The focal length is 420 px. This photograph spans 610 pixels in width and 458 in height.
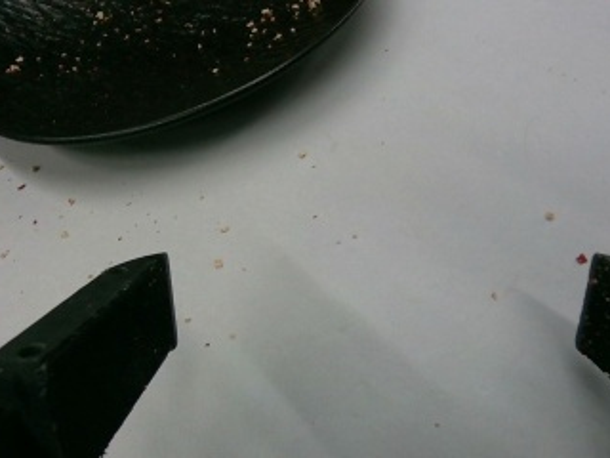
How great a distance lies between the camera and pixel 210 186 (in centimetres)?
15.6

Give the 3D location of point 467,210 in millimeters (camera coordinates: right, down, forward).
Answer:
(51, -6, 124)

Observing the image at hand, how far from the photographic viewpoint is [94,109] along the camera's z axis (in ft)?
0.565

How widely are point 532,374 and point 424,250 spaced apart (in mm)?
43

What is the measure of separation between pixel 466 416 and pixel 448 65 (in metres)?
0.130

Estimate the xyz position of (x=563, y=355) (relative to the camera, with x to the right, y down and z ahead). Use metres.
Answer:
(0.063, 0.031, 0.096)

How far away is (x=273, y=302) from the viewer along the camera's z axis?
0.124 m

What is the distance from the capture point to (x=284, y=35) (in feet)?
0.568

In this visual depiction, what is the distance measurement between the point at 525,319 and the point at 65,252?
0.153 metres

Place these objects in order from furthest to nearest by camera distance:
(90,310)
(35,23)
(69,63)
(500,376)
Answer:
1. (35,23)
2. (69,63)
3. (500,376)
4. (90,310)

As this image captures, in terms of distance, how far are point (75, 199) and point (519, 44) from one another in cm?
18.7

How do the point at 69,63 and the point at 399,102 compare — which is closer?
the point at 399,102

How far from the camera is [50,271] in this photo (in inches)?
5.95

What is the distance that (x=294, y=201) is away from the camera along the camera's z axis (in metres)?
0.143

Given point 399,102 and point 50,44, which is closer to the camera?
point 399,102

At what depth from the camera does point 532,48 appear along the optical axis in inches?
6.14

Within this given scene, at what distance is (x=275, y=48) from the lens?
166 mm
